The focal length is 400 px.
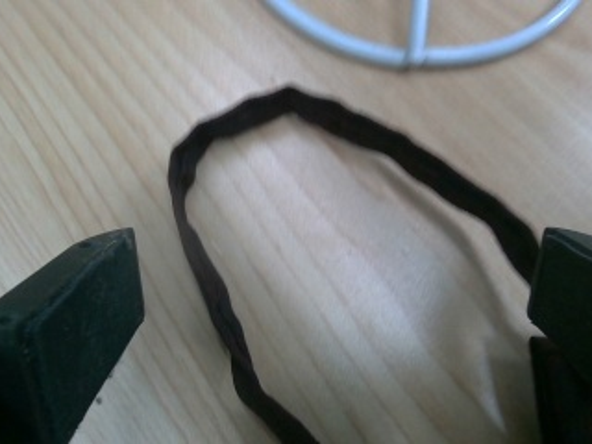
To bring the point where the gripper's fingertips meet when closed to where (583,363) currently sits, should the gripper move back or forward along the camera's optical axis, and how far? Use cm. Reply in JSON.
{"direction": "back", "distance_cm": 3.7}

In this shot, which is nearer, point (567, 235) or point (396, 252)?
point (567, 235)

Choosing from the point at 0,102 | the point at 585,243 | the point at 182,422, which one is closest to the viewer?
the point at 585,243

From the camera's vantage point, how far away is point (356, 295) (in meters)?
0.11

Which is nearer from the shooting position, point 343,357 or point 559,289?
point 559,289

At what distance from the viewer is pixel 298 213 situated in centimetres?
11.9

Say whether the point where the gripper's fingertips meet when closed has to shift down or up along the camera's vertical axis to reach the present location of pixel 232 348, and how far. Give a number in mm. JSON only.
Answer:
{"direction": "down", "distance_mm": 28}

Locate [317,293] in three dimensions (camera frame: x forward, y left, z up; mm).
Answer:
(113, -6, -20)

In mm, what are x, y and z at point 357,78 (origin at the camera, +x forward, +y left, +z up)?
(131, -20, 47)

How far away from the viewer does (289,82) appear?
13.0 cm

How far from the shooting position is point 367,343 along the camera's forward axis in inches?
4.32

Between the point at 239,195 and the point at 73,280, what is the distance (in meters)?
0.06

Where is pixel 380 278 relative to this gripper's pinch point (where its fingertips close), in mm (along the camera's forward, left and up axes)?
(2, -13, -10)

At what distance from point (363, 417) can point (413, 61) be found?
0.11m

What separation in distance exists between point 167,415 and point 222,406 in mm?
14

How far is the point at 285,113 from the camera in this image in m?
0.13

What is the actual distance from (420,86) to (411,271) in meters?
0.06

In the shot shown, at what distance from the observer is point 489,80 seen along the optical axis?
5.17 inches

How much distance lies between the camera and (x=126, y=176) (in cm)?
12.1

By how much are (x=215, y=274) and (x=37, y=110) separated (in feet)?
0.26

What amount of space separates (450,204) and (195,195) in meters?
0.08

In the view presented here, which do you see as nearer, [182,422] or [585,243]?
[585,243]

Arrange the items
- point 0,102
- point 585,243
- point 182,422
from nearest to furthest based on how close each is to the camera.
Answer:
point 585,243 → point 182,422 → point 0,102

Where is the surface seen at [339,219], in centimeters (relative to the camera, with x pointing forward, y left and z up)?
(11.9, -1.3, 0.1)

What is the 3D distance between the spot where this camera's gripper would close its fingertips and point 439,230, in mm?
32

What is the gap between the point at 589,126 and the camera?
0.13 meters

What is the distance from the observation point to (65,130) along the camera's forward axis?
0.411ft
